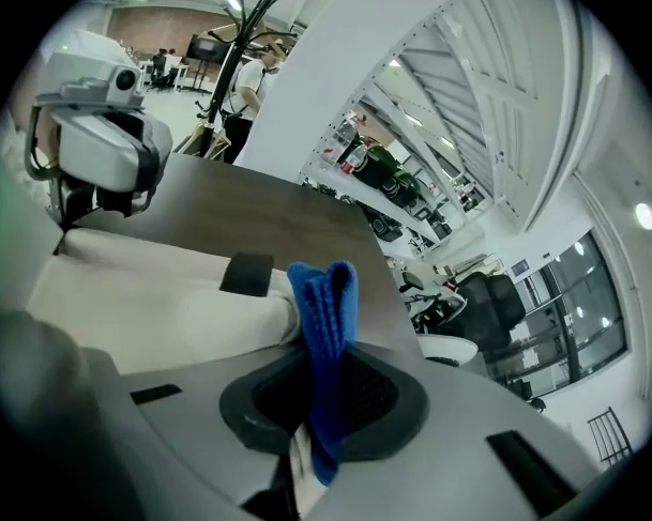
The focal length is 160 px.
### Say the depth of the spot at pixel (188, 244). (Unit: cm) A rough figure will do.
22 centimeters

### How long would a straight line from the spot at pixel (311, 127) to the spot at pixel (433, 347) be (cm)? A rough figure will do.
99 centimeters

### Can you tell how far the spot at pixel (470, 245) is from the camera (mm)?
3739 millimeters

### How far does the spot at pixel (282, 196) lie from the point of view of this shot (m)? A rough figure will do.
0.41 meters

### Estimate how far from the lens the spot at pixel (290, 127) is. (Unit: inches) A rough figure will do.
17 inches

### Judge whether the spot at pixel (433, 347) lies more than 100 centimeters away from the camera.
no

